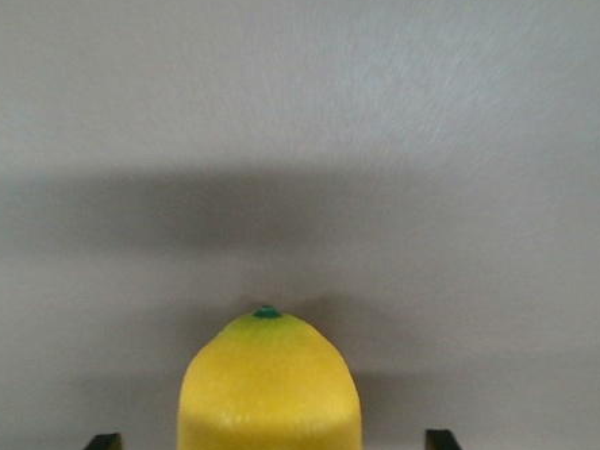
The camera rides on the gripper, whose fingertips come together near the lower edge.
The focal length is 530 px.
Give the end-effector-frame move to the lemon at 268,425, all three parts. Left by 1mm / up by 13mm / back by 16mm.
